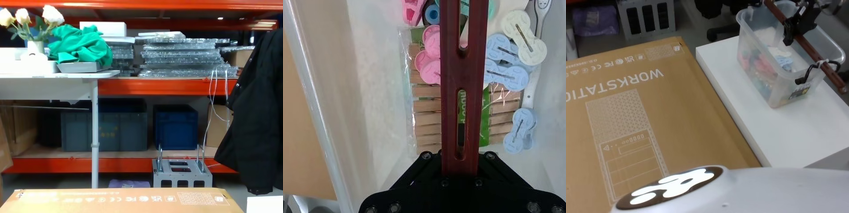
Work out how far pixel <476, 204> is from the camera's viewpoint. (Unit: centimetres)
11.1
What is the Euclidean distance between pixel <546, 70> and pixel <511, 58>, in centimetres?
5.7
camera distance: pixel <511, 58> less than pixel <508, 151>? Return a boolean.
true
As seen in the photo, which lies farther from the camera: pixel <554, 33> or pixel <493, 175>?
pixel <554, 33>
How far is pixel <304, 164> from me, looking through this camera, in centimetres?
48.2
